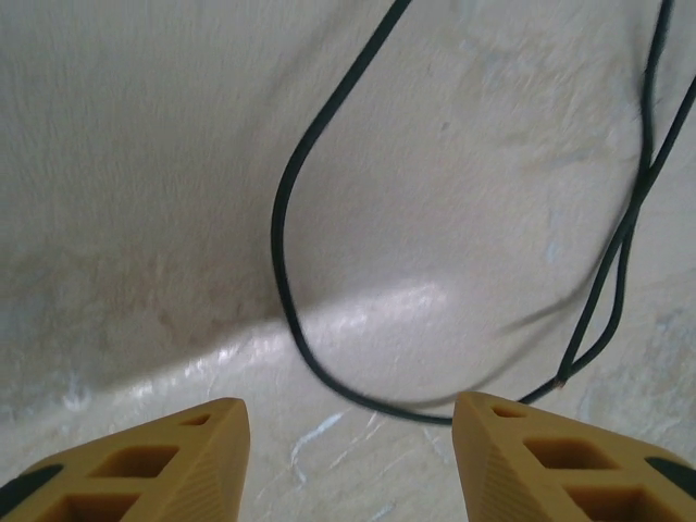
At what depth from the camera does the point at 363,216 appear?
120 millimetres

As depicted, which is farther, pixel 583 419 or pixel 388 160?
pixel 583 419

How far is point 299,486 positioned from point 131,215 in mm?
98

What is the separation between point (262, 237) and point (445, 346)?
2.86 inches

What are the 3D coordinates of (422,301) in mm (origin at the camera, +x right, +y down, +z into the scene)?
(25, 14, 135)

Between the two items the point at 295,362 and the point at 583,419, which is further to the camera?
the point at 583,419

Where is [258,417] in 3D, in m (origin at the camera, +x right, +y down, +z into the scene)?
(-0.025, 0.047, 0.124)

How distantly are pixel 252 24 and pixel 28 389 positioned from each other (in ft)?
0.335

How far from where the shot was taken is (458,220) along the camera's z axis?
132mm

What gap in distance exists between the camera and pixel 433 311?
13.7 cm

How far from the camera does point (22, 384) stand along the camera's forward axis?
10.0cm

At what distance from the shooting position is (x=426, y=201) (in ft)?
0.414

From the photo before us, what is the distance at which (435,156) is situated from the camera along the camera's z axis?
124 mm

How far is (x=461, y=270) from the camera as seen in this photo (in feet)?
0.449

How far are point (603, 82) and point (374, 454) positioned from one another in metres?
0.146

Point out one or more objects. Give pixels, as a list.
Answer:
- cable (281,218)

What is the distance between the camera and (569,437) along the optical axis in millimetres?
71
